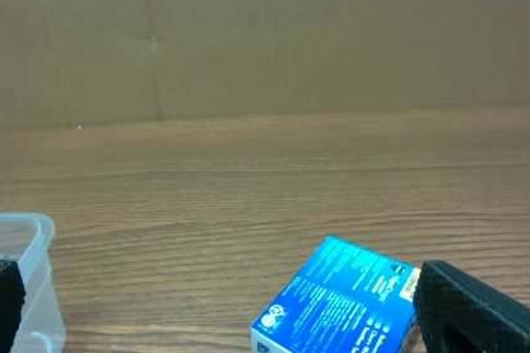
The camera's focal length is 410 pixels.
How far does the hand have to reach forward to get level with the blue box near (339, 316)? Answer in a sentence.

Looking down the gripper's axis, the fingertips are behind the blue box near (339, 316) by 12.0 cm.

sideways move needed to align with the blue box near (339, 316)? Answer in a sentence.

Lining my fingers up with the blue box near (339, 316) takes a sideways move of 8.1 cm right.

